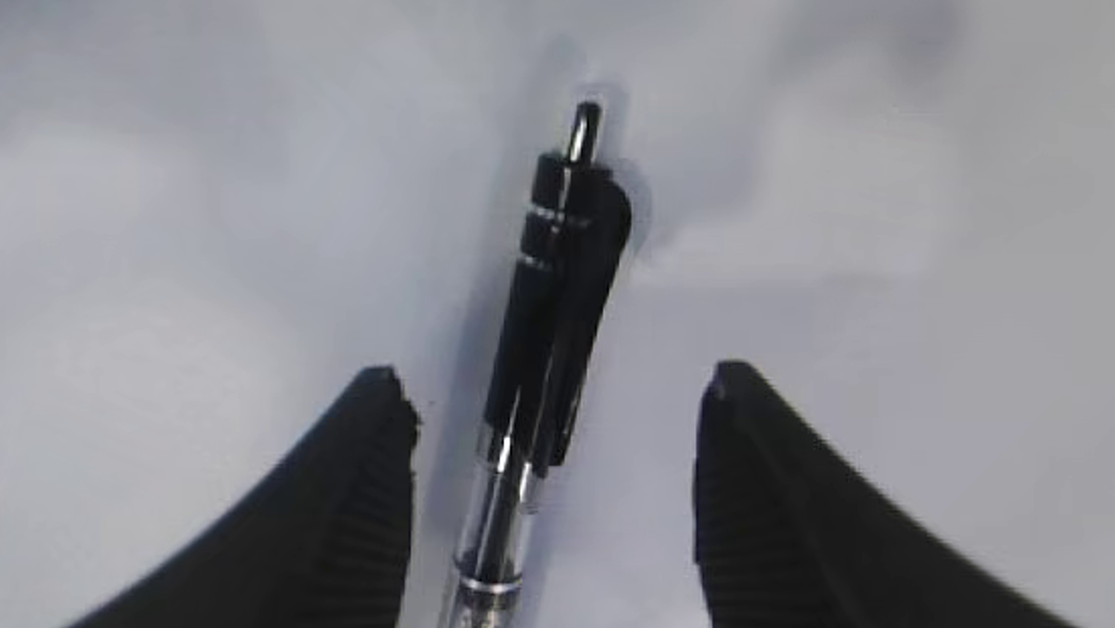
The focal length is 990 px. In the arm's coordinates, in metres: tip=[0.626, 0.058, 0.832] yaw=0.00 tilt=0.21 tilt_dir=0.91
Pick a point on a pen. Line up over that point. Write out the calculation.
Pen: pixel (539, 408)
Going straight down, the gripper lands at: (518, 294)
Gap right in the picture: about 0.003 m
Gap up in the picture: about -0.018 m
Picture right, in the arm's axes = (cos(yaw), sin(yaw)) = (cos(0.00), sin(0.00)) = (1.000, 0.000)
Picture up, in the arm's axes = (-sin(yaw), cos(yaw)) = (0.000, 1.000)
Move = gap right * picture right + gap up * picture up = 0.003 * (1.000, 0.000) + (-0.018) * (0.000, 1.000) = (0.003, -0.018) m
Target = tip + move = (0.626, 0.058) + (0.003, -0.018) = (0.629, 0.040) m
Distance to move = sqrt(0.003^2 + (-0.018)^2) = 0.018 m
Lined up before the move (within 0.02 m)? 0.018 < 0.02, so yes
